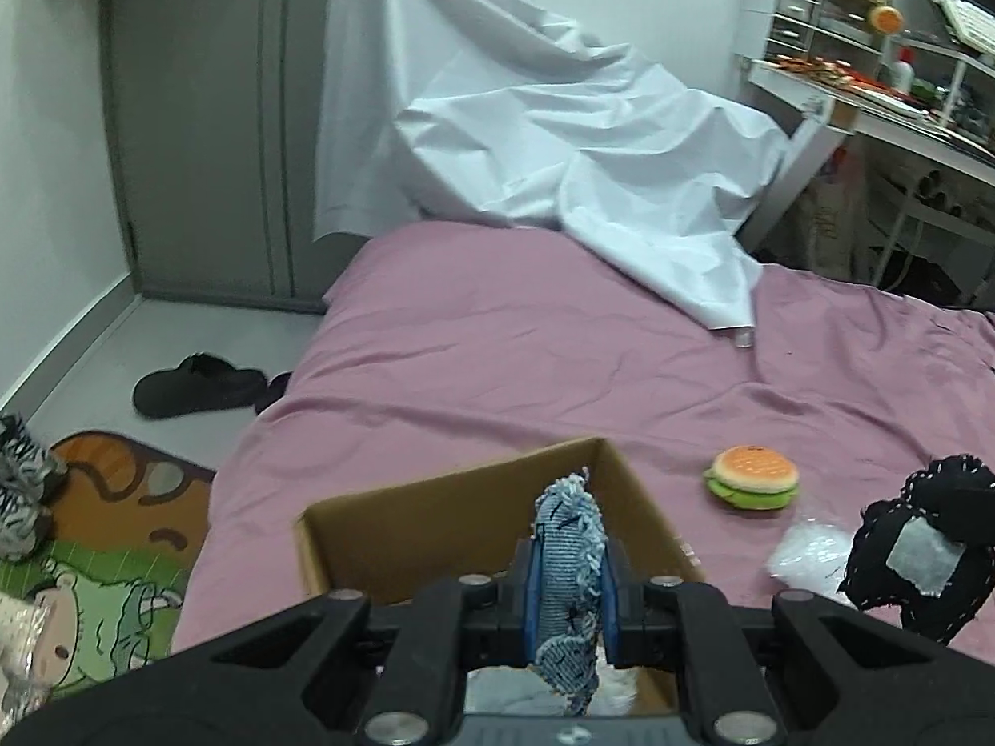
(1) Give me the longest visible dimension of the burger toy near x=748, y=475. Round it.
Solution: The real-world length of the burger toy near x=748, y=475 comes to approximately 0.06 metres.
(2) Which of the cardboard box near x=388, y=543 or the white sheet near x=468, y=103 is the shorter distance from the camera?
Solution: Of the cardboard box near x=388, y=543 and the white sheet near x=468, y=103, the lower depth value goes to the cardboard box.
